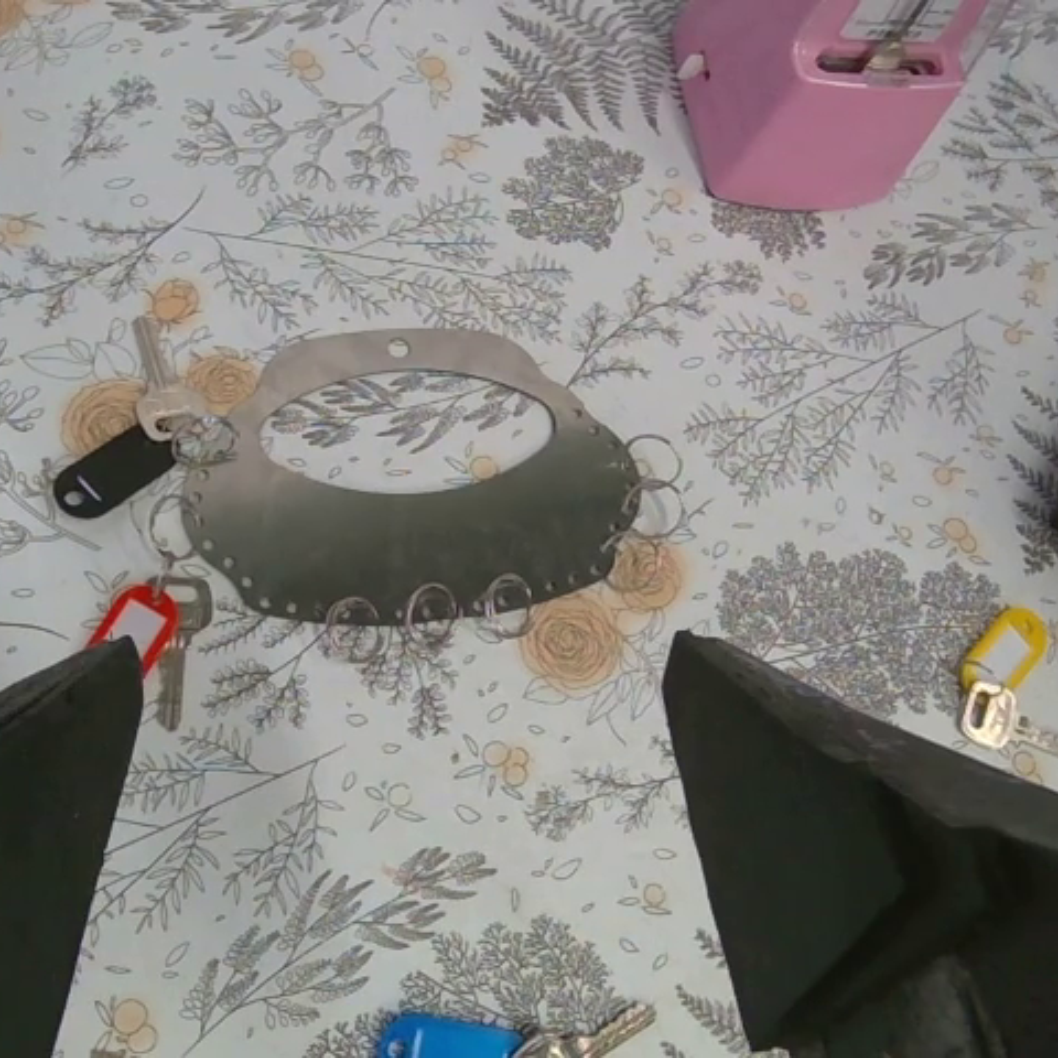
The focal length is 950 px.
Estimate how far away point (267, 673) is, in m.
0.326
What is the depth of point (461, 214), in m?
0.399
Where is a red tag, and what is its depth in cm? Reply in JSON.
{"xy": [144, 611], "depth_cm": 32.2}
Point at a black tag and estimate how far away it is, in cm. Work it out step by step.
Location: (131, 461)
Endpoints: (60, 507), (162, 441)
Size in the image = √((162 - 60)² + (507 - 441)²) = 121 px
True size ≈ 4.2 cm
Distance from the camera = focal length · true size / size in the image = 950 · 4.2 / 121 = 33.0 cm
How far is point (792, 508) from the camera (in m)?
0.383
